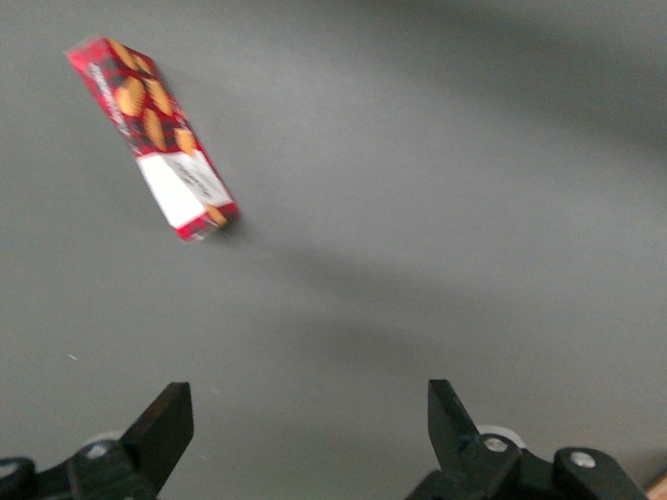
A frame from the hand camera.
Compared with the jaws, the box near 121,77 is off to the left.
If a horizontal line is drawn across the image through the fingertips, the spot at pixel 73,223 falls above it.
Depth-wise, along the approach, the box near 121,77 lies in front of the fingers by 27 centimetres.
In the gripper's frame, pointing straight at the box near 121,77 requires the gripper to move up.
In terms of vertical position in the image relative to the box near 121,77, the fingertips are further down.
